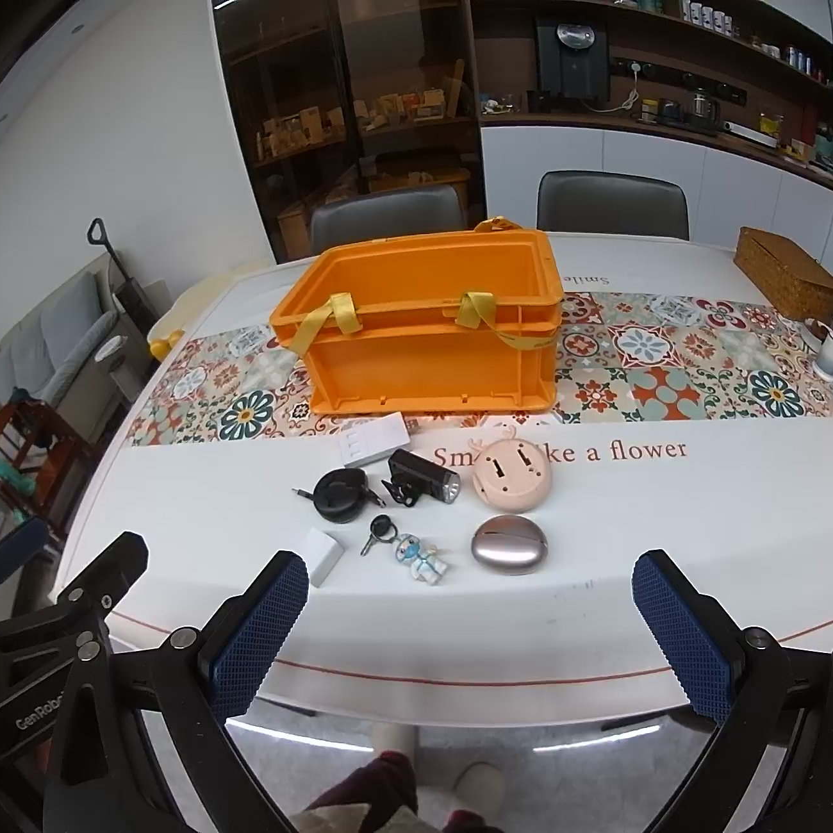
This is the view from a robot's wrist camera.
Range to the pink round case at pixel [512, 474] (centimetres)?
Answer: About 35.1 centimetres
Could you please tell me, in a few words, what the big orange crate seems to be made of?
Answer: Hard, molded plastic
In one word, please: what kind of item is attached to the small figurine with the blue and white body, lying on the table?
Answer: Key
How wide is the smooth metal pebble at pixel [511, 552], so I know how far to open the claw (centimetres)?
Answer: About 6.3 centimetres
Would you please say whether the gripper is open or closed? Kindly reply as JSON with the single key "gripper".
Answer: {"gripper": "open"}
